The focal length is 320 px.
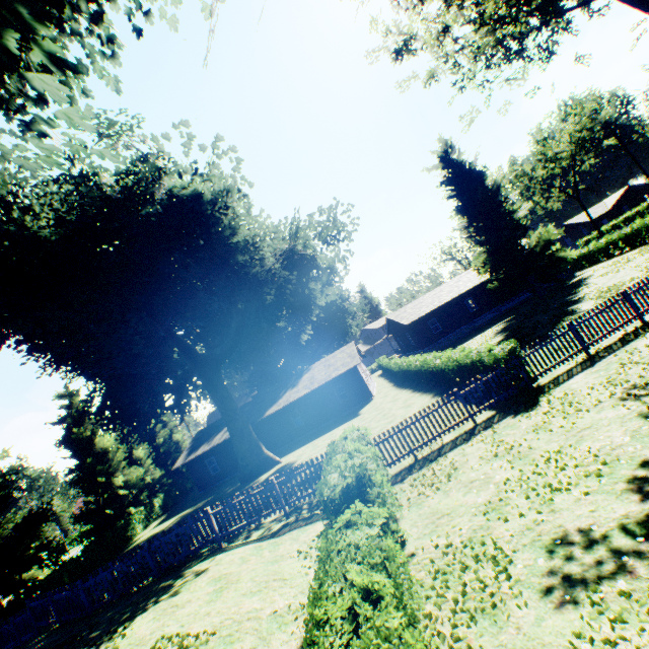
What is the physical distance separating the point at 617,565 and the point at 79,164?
27260 millimetres

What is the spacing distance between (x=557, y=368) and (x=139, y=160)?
928 inches

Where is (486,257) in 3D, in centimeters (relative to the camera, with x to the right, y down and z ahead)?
(1819, -759, 3650)

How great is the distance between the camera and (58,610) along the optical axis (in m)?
12.2

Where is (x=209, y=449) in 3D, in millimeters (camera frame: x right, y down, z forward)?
(-11660, 12688, 32875)

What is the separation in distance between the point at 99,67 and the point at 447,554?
11138mm

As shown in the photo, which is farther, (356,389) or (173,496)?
(173,496)

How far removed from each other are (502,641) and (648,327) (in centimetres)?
1212

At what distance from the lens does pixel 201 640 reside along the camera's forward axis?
20.1ft

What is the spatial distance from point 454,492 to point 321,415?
23.5 meters

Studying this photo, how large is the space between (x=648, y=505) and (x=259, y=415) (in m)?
29.8

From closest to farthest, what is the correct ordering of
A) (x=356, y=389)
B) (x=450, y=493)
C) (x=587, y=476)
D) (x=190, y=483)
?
1. (x=587, y=476)
2. (x=450, y=493)
3. (x=356, y=389)
4. (x=190, y=483)

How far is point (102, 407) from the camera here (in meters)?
25.8

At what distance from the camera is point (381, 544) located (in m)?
4.95

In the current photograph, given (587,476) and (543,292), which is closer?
(587,476)

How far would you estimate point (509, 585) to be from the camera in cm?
499

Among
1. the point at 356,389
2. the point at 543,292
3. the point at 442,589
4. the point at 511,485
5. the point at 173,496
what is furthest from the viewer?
the point at 173,496

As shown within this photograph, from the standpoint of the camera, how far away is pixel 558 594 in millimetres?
4527

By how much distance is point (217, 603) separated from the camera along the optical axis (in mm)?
7227

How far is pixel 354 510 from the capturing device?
6637 millimetres

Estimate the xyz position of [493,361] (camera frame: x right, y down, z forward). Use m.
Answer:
(6.43, 1.41, 12.35)

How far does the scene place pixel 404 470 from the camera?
11.4m

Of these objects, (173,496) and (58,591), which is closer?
(58,591)
